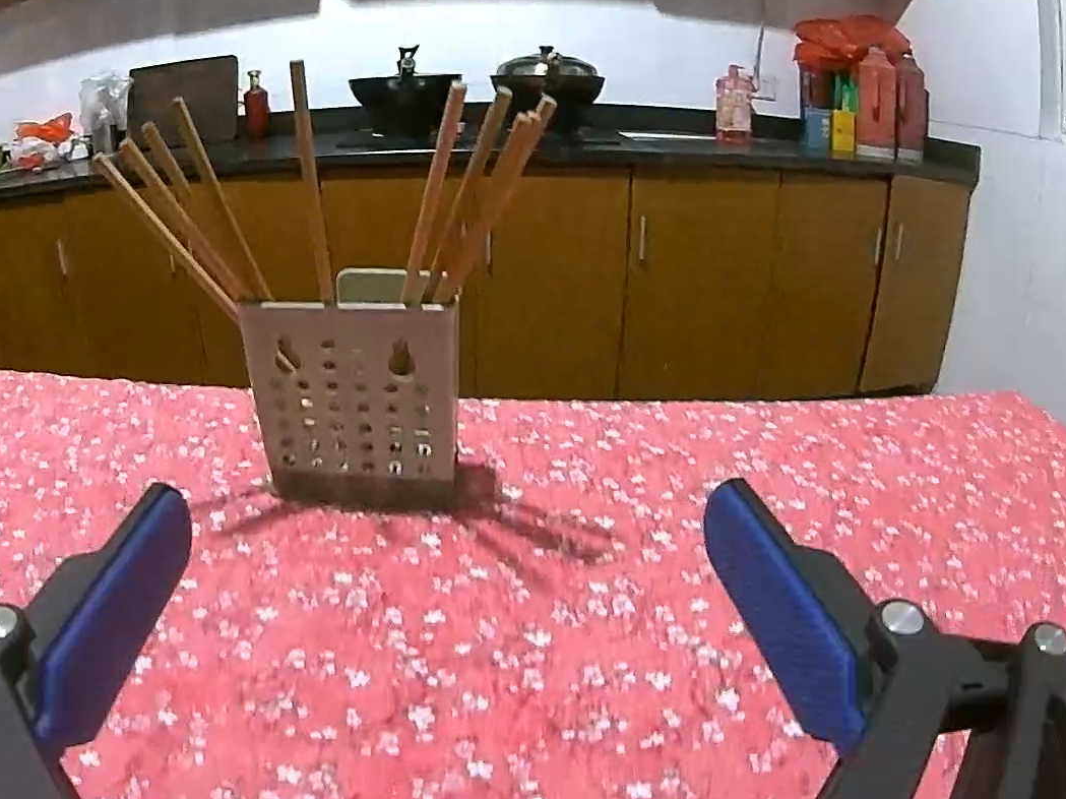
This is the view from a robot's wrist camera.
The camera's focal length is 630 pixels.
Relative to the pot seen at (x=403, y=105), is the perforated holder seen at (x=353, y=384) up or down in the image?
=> down
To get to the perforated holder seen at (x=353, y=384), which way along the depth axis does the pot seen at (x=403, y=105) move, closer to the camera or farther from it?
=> closer
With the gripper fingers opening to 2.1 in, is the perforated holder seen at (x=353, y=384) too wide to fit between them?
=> yes
